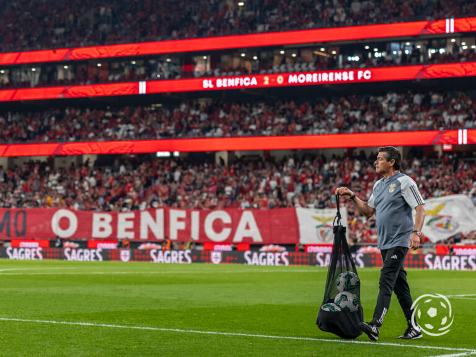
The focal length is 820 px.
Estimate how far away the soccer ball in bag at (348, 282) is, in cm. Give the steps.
Edges: (335, 281), (360, 281)
Real size ≈ 29.0 cm
Apparent size = 360 − 335 = 25 px
Distance from the camera = focal length × real size ÷ apparent size = 820 × 29.0 ÷ 25 = 951.2 cm
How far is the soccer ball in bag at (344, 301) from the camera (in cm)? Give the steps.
Edges: (334, 301), (358, 301)
Real size ≈ 28.4 cm
Apparent size = 358 − 334 = 24 px
Distance from the camera = focal length × real size ÷ apparent size = 820 × 28.4 ÷ 24 = 970.3 cm
